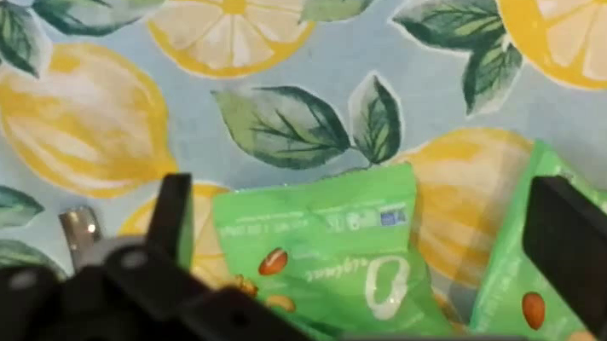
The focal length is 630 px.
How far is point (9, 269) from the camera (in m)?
0.108
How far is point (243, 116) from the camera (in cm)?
28.0
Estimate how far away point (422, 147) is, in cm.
27.5
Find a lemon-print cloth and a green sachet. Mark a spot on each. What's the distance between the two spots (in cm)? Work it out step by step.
Lemon-print cloth: pixel (94, 2), depth ≈ 28.4 cm
Green sachet: pixel (321, 258), depth ≈ 25.4 cm
Difference across the image ≈ 14.8 cm
Depth difference = 28.4 - 25.4 = 3.0 cm
Straight-line distance = sqrt(difference across the image^2 + depth difference^2) = sqrt(14.8^2 + 3.0^2) = 15.1 cm
